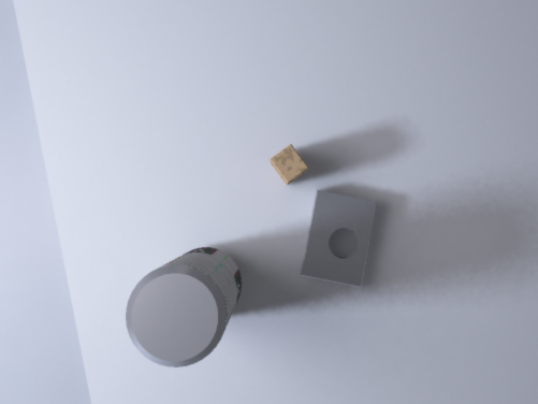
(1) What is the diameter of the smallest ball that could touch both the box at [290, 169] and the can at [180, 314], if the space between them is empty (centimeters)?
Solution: 6.7
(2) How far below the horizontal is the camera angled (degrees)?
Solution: 89
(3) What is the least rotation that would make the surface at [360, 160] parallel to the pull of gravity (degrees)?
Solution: 90
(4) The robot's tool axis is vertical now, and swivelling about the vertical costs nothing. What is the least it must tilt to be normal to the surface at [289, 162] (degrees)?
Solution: 0
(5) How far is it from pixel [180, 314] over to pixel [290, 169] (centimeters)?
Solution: 12.9
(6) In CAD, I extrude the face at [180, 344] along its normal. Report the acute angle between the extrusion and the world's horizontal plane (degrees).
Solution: 90
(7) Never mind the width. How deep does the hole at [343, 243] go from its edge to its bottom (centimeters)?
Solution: 1.2
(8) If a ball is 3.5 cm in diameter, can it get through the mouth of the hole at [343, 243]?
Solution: No
